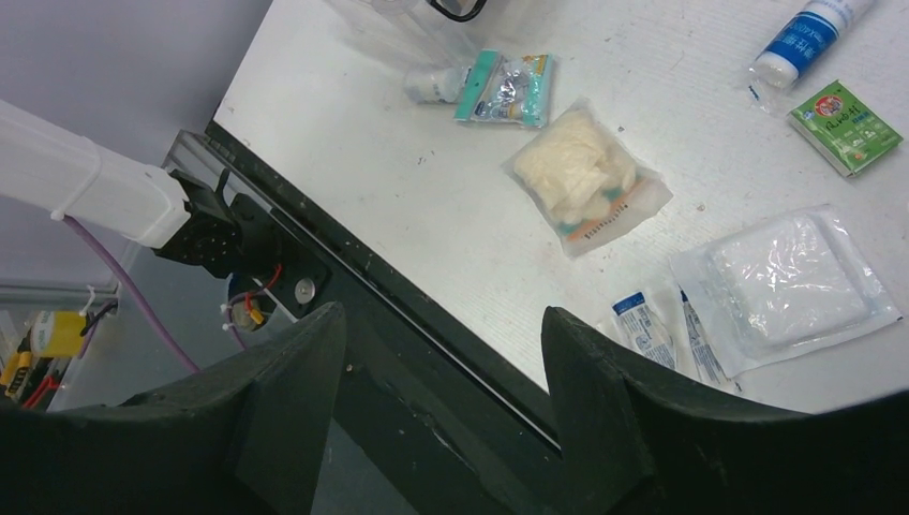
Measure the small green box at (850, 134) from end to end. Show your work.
Actual size ≈ 5.8 cm
Edges: (812, 96), (876, 160)
Apparent size = √((876 − 812)² + (160 − 96)²) = 91 px
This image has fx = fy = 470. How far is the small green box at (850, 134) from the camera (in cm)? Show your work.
Distance = focal length × actual size / apparent size = 470 × 5.8 / 91 = 30.0 cm
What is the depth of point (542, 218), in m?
0.420
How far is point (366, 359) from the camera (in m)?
0.487
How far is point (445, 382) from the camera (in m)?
0.442
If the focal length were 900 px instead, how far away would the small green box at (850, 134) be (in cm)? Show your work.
Distance = focal length × actual size / apparent size = 900 × 5.8 / 91 = 57.4 cm
